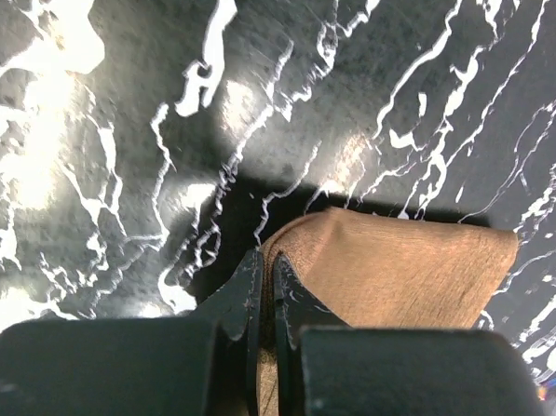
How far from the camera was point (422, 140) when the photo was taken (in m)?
0.200

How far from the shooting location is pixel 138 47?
5.68 inches

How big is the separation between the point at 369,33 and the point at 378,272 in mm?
133

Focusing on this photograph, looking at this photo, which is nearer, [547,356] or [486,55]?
[486,55]

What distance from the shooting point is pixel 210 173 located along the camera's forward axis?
17.6 cm

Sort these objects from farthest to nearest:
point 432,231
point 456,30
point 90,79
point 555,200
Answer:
point 555,200, point 432,231, point 456,30, point 90,79

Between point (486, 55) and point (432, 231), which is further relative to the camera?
point (432, 231)

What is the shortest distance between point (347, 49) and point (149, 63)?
8.7 cm

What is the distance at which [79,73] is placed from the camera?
0.143 m

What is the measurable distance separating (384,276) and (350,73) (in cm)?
12.3

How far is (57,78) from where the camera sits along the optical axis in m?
0.141

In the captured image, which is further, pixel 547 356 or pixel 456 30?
pixel 547 356

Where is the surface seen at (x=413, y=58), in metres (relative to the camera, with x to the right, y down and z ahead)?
(0.066, -0.073, 0.177)

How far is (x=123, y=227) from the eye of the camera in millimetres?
177

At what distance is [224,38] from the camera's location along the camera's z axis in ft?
0.496

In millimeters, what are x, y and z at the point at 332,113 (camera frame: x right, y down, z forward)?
(26, -46, 179)

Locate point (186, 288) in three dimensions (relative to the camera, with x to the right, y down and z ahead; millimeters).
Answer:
(-51, 45, 203)

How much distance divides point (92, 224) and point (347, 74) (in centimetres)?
14.1

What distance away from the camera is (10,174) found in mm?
152

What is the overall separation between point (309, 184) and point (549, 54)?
0.148m

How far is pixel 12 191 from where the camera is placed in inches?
6.12

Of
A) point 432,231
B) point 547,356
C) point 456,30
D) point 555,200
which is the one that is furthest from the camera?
point 547,356
